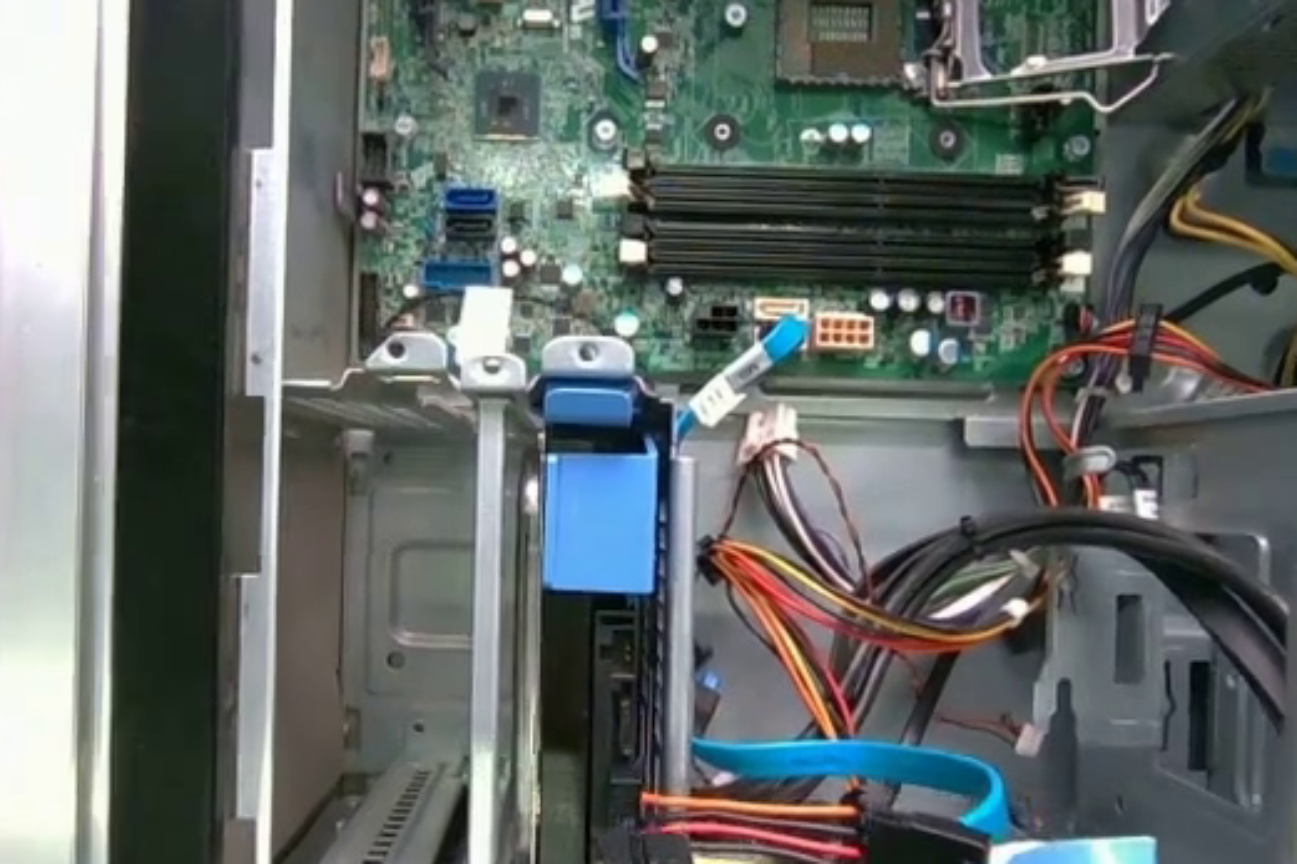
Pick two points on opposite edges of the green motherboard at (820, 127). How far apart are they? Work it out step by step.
True size ≈ 24.5 cm
Edge pixels: (363, 121), (1095, 132)
Size in pixels = √((1095 − 363)² + (132 − 121)²) = 732 px
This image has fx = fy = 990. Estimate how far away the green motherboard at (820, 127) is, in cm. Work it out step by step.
Depth = focal length × true size ÷ size in pixels = 990 × 24.5 ÷ 732 = 33.1 cm
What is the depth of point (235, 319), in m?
0.173
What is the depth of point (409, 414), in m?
0.273
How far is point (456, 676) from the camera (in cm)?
34.1
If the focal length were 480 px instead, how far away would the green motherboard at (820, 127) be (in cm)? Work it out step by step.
Depth = focal length × true size ÷ size in pixels = 480 × 24.5 ÷ 732 = 16.1 cm
